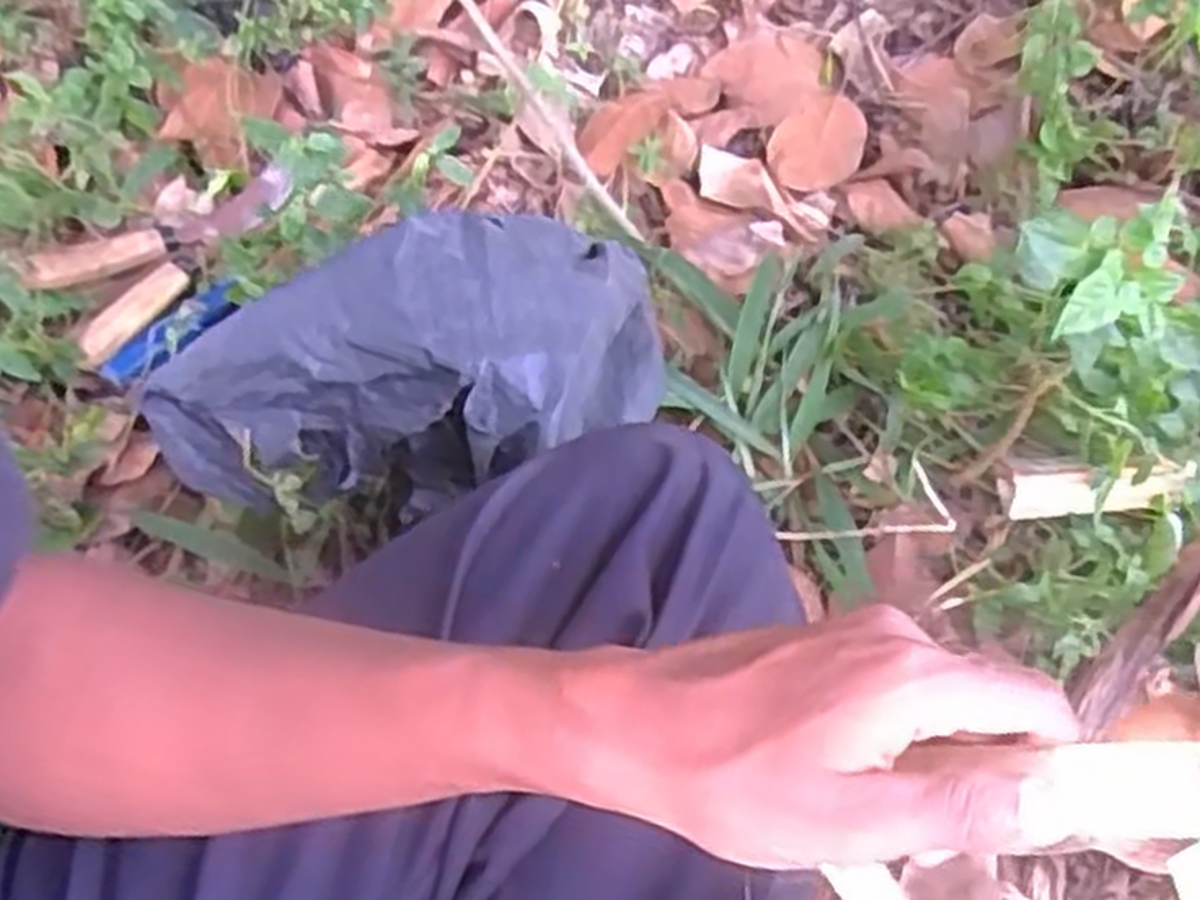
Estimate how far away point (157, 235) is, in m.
0.814
